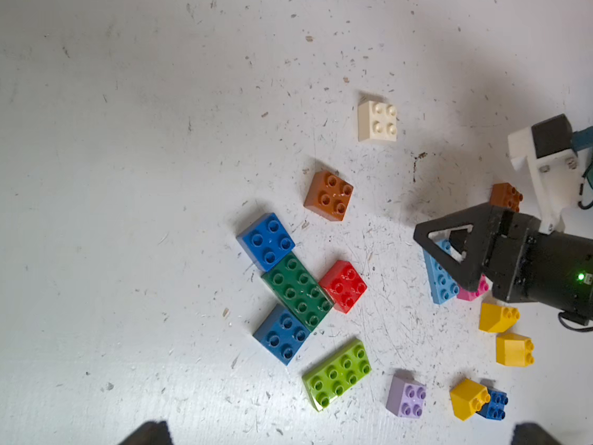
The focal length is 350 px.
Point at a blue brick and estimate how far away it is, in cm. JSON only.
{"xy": [267, 240], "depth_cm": 27.0}
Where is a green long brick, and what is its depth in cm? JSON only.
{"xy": [292, 283], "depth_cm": 28.9}
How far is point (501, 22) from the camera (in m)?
0.435
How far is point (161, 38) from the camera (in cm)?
24.6
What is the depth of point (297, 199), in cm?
30.3
